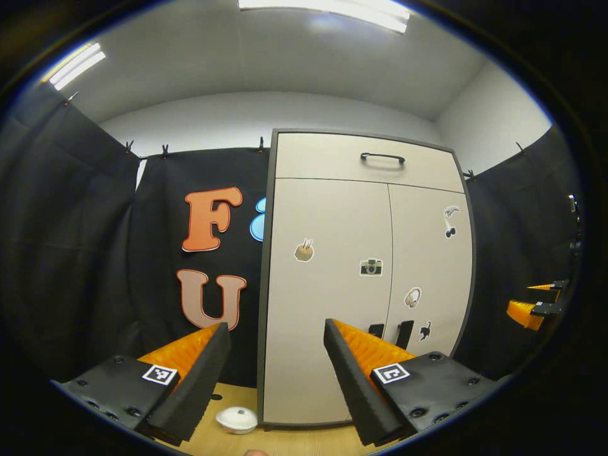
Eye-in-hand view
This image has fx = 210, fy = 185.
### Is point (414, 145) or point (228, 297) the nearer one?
Point (414, 145).

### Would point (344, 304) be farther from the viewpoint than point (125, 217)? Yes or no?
No.

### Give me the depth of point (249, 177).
93.0 cm.

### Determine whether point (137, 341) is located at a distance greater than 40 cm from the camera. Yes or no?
Yes.

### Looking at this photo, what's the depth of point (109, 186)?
59.1 cm.

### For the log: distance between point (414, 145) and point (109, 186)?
124.3 cm.

